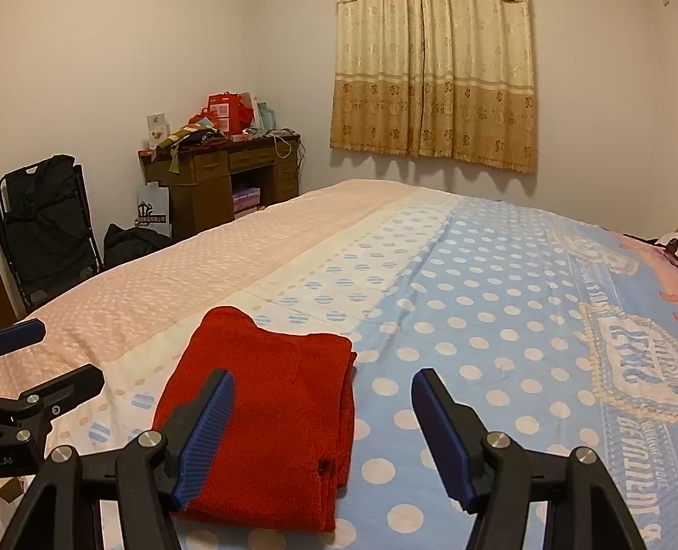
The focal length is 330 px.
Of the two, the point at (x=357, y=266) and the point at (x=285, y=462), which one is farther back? Comparing the point at (x=357, y=266) with the point at (x=285, y=462), the object at greater depth is the point at (x=357, y=266).
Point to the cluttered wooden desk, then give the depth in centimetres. (x=223, y=172), 191.1cm
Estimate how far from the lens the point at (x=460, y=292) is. The range from the camera to the point at (x=460, y=292) is 57.6cm.
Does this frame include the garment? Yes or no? Yes.
